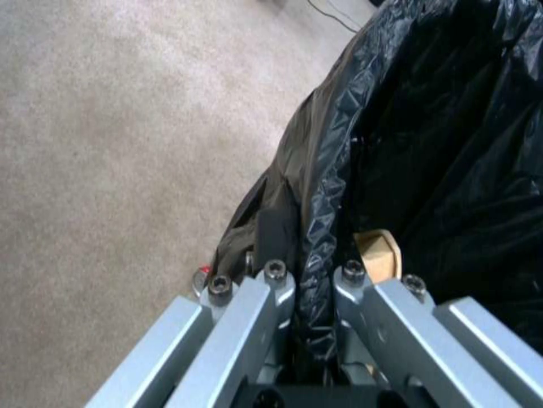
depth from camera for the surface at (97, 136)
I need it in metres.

0.610

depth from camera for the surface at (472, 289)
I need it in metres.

0.201

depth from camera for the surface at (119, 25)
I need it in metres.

0.805

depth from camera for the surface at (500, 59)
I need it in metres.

0.145

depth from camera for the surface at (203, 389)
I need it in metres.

0.061

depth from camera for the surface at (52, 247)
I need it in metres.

0.473

